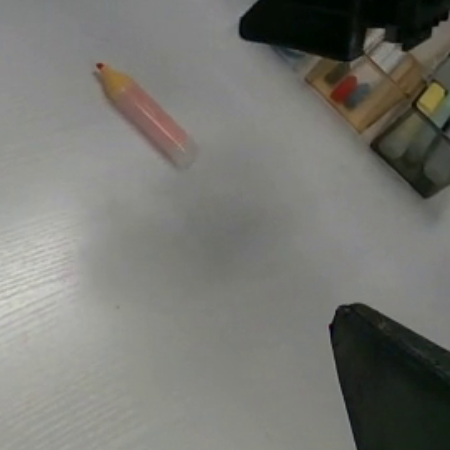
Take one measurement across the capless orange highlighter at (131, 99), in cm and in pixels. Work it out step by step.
Real size ≈ 10.3 cm
Edges: (97, 65), (192, 160)
Size in the image = √((192 - 97)² + (160 - 65)²) = 134 px
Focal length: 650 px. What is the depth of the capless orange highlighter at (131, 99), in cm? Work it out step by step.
Depth = focal length · real size / size in the image = 650 · 10.3 / 134 = 50.0 cm
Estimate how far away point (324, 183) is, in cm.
54.7
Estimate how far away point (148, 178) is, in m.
0.479
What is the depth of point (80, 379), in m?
0.396
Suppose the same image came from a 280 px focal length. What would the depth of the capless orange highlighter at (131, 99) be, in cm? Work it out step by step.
Depth = focal length · real size / size in the image = 280 · 10.3 / 134 = 21.5 cm
